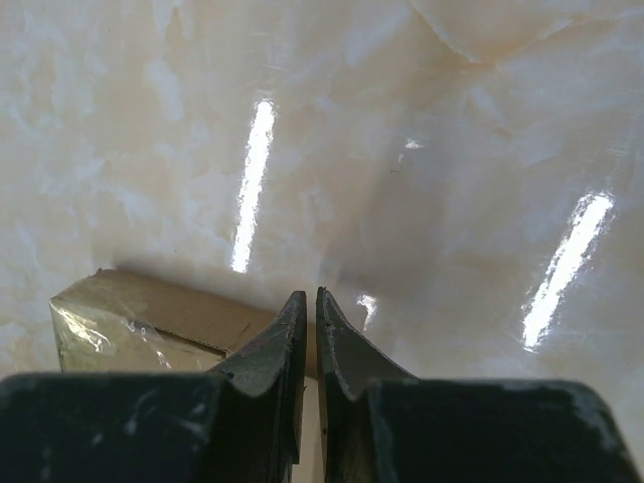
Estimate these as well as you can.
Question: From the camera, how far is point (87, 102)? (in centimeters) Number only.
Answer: 17.7

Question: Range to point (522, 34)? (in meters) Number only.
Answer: 0.115

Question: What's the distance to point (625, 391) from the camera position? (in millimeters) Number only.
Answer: 136

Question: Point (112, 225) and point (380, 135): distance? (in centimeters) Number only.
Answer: 14.0

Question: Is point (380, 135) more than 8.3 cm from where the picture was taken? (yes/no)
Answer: yes

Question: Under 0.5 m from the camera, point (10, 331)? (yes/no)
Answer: yes

